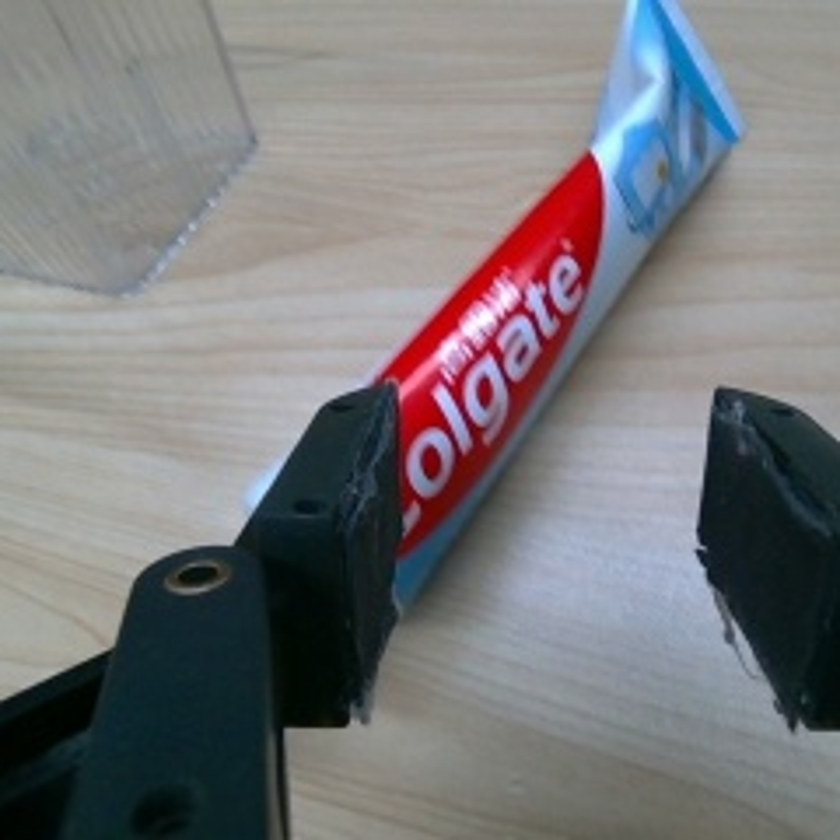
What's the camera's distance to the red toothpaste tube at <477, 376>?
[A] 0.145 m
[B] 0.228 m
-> A
